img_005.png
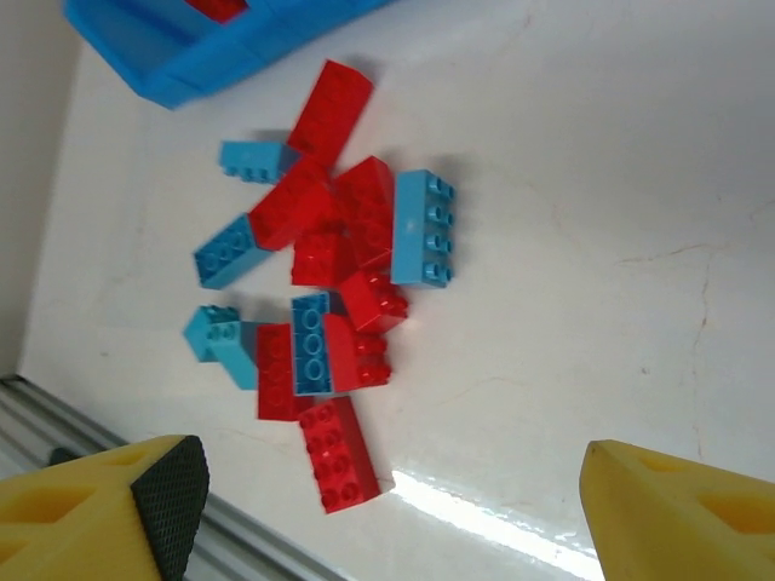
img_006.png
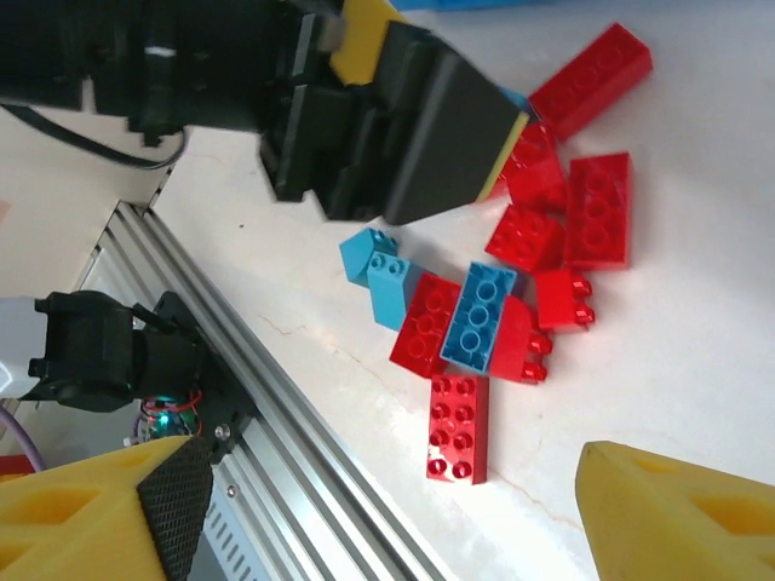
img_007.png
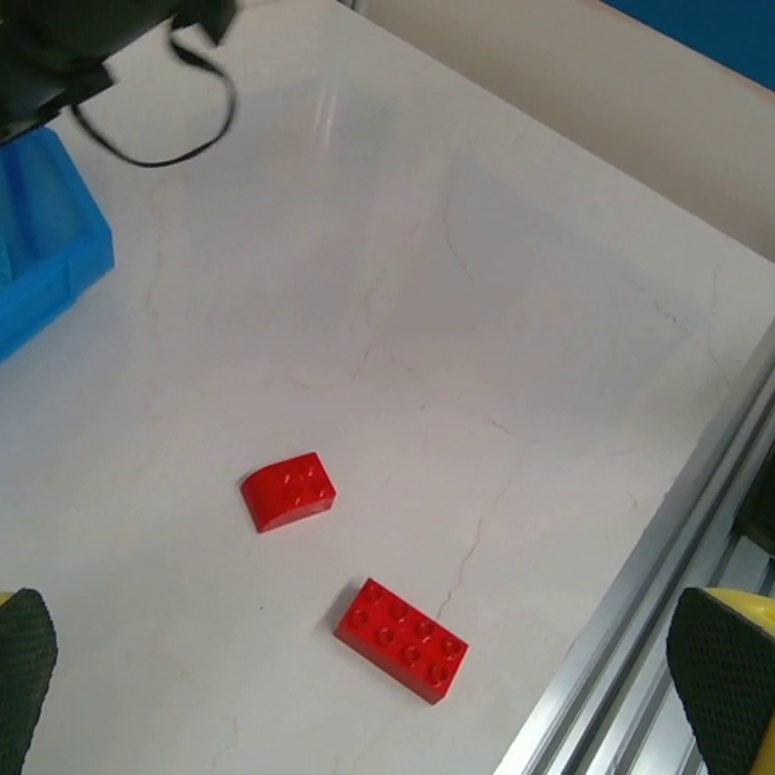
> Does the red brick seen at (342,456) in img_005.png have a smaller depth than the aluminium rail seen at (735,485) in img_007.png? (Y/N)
Y
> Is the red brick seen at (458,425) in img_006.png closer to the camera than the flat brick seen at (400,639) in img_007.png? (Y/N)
Y
